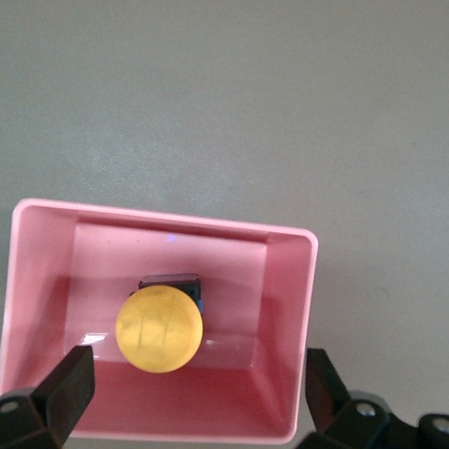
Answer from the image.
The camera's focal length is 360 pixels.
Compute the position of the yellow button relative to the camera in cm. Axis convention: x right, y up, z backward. (-2.9, -4.1, -15.8)
